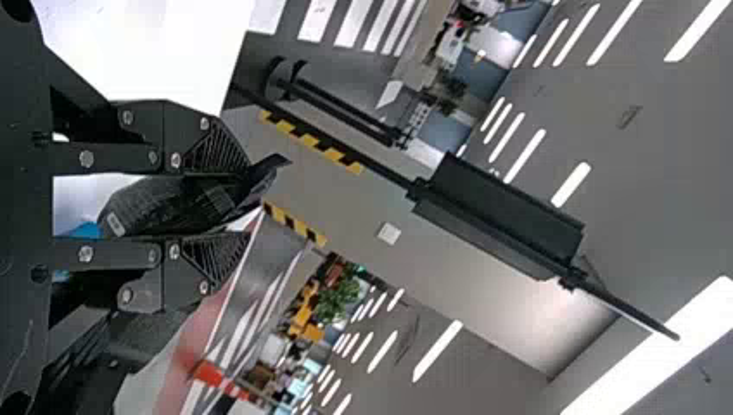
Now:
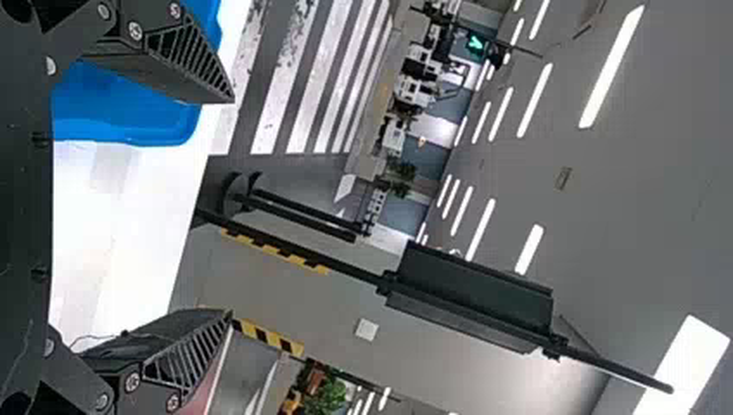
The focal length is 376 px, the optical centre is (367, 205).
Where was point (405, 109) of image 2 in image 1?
[468, 17]
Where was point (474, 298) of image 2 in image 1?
[503, 219]
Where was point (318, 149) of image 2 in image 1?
[368, 47]
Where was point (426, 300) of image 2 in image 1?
[454, 212]
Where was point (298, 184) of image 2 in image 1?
[342, 81]
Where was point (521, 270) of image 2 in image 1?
[557, 203]
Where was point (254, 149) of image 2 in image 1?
[302, 34]
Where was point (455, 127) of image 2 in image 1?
[519, 45]
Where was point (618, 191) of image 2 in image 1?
[687, 138]
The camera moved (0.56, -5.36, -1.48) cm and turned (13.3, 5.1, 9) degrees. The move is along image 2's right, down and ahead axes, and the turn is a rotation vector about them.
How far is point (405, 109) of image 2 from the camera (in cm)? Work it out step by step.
Match in image 1: (468, 17)
Lens distortion: small
With the camera's turn undone = (468, 17) rotated by (-13.3, -5.1, -9) degrees = (405, 109)
Parallax in x = 405 - 405 = 0 px, too small to triangulate
Estimated depth ~ 819.1 cm
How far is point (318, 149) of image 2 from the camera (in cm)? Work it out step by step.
Match in image 1: (368, 47)
Lens distortion: small
With the camera's turn undone = (368, 47) rotated by (-13.3, -5.1, -9) degrees = (319, 145)
Parallax in y = 145 - 149 = -4 px, too small to triangulate
Estimated depth ~ 409.0 cm
